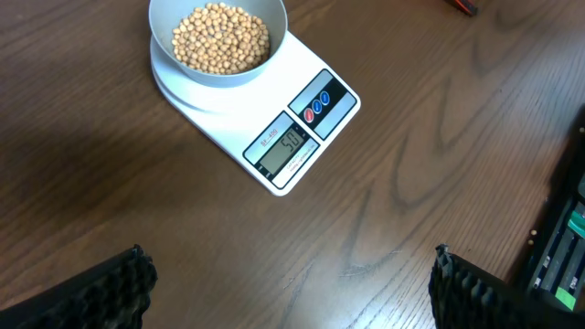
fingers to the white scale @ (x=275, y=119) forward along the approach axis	233 mm.
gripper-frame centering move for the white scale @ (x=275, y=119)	Left 20 mm; down 23 mm.
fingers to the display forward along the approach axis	219 mm.
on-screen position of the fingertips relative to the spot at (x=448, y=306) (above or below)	Above.
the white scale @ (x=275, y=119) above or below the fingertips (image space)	Above.
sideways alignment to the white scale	Left 20 mm.
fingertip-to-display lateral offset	Left 9 mm.
